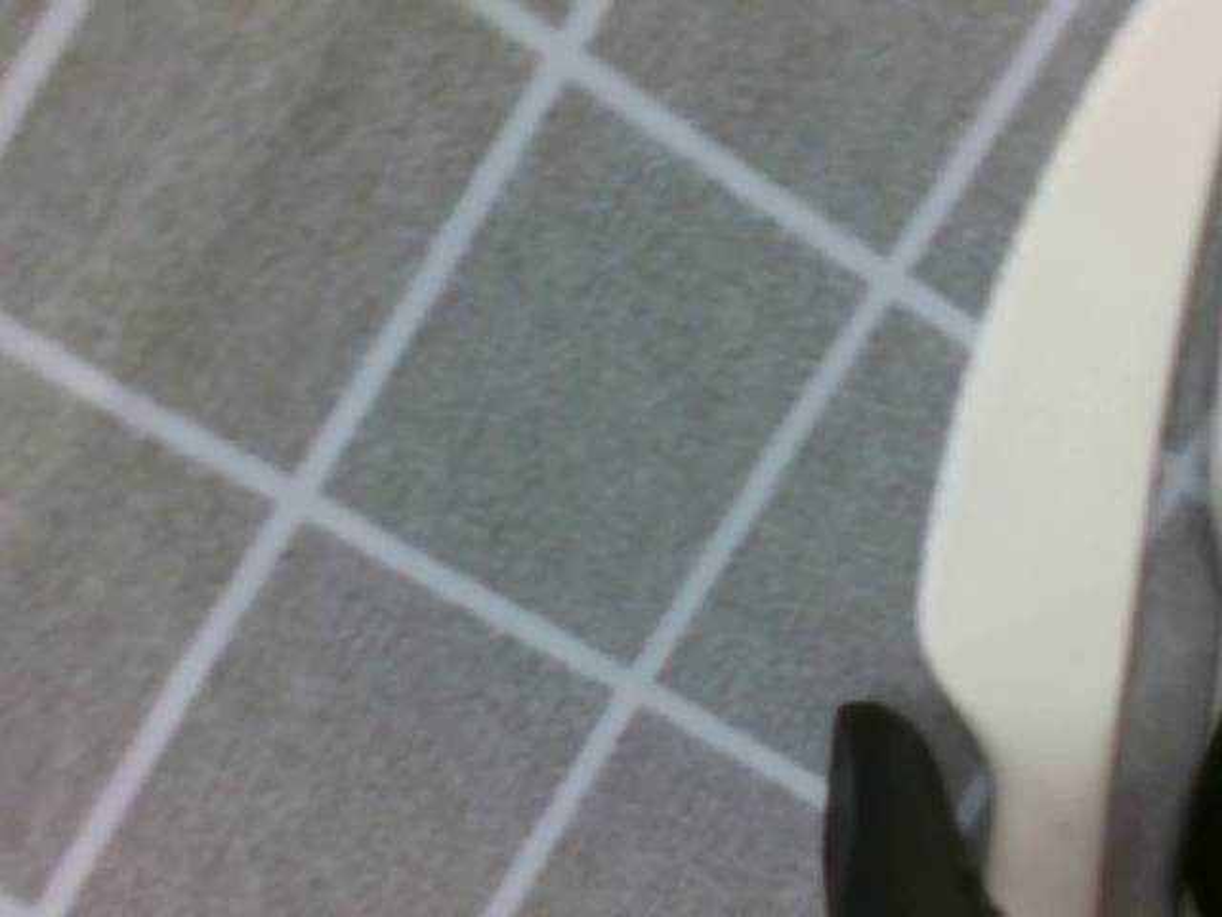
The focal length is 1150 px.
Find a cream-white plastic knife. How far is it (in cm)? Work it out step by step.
Location: (1041, 501)
Opposite edges: (951, 432), (1155, 465)
Apparent size = √((1155 - 951)² + (465 - 432)²) = 207 px
Actual size ≈ 2.1 cm
Depth = focal length · actual size / apparent size = 1150 · 2.1 / 207 = 11.7 cm
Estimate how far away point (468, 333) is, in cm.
11.1
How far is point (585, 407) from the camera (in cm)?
11.3
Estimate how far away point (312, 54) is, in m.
0.106
